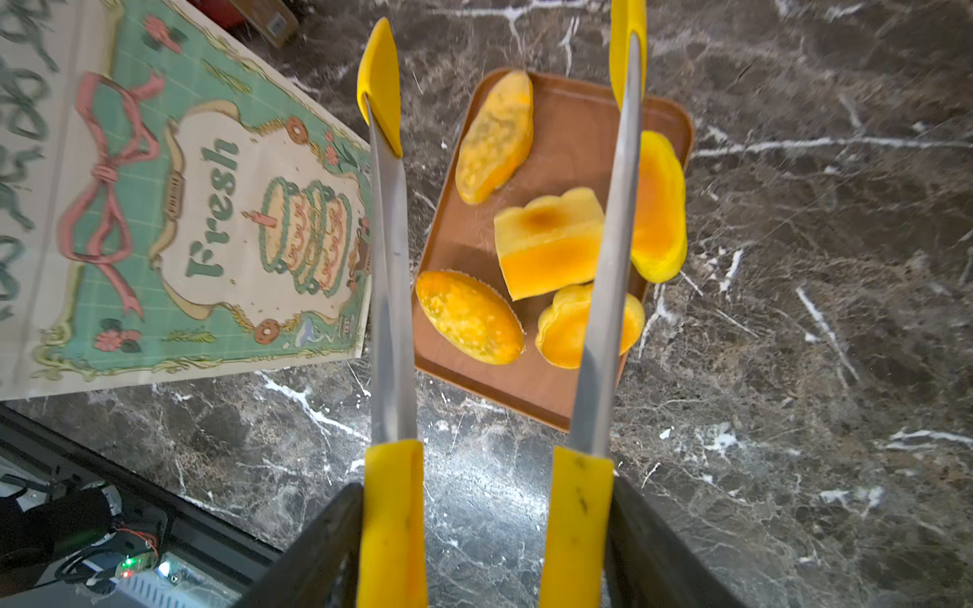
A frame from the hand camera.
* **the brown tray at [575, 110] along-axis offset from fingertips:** 33.1 centimeters
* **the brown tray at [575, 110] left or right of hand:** right
